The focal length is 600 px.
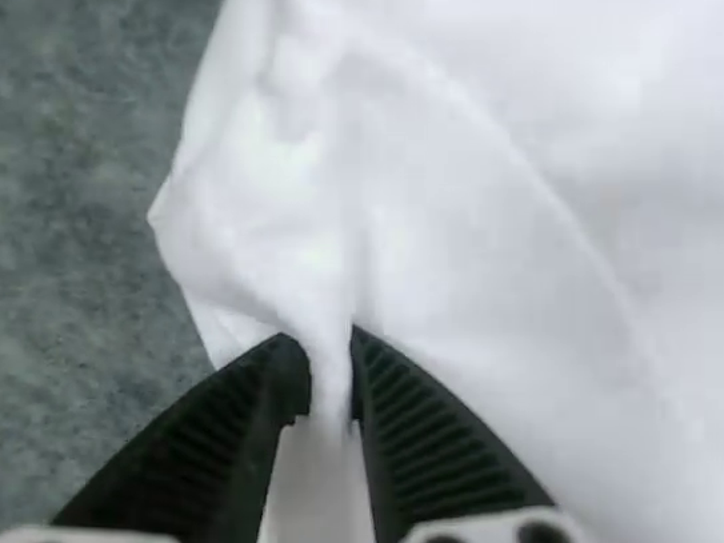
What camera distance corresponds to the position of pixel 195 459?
0.094 meters

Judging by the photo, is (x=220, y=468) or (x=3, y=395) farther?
(x=3, y=395)

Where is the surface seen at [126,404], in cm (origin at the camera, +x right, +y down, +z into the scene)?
(-4.9, 2.8, 12.5)

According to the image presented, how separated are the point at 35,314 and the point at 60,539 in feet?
0.176

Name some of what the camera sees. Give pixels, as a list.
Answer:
- white shirt (516, 152)

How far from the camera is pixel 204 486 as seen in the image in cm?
9.0

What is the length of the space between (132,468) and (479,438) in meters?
0.054

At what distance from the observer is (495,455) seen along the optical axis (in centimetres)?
9.6

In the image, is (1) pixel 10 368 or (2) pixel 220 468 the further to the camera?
(1) pixel 10 368

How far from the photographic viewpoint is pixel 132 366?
0.395ft

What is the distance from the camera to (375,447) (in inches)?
3.89

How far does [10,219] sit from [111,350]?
1.22 inches

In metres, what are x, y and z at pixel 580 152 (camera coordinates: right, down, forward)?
(0.037, -0.020, 0.106)

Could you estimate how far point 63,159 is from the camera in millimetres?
101

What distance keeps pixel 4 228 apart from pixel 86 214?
0.015 m

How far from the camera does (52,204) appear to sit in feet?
0.343

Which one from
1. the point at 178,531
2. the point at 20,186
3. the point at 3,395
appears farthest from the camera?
the point at 3,395

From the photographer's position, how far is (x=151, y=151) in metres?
0.101
